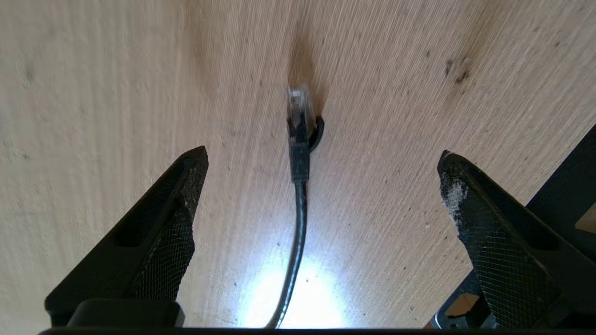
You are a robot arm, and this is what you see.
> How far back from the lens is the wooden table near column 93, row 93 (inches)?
~5.4 inches
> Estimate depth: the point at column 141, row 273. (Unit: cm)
~6.5 centimetres
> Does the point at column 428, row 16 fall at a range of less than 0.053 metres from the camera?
nope
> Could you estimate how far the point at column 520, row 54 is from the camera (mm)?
~114 millimetres
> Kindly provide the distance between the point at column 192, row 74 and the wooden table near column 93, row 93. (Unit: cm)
~4.9 centimetres
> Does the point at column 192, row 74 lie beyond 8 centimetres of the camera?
yep
